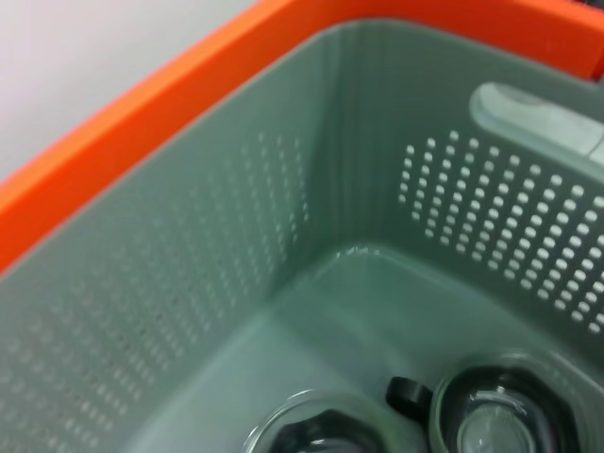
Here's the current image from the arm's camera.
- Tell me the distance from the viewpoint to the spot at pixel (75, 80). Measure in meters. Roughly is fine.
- approximately 0.22 m
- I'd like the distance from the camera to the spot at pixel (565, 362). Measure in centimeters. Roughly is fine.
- approximately 33 cm
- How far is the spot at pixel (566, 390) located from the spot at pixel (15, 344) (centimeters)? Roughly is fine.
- approximately 27 cm
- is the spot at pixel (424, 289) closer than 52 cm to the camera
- yes
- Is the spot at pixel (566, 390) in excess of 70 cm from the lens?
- no
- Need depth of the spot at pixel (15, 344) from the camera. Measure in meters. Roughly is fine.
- approximately 0.21 m
